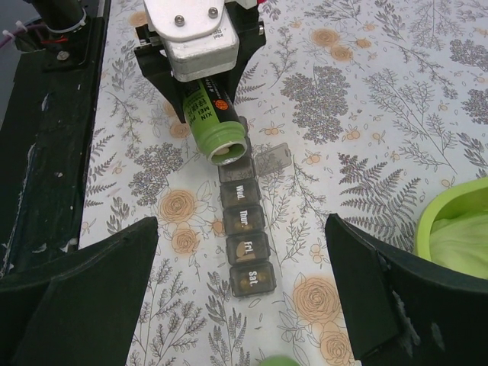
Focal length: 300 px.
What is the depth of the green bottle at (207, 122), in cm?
28.8
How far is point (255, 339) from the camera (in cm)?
26.3
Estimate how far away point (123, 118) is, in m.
0.40
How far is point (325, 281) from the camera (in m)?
0.28
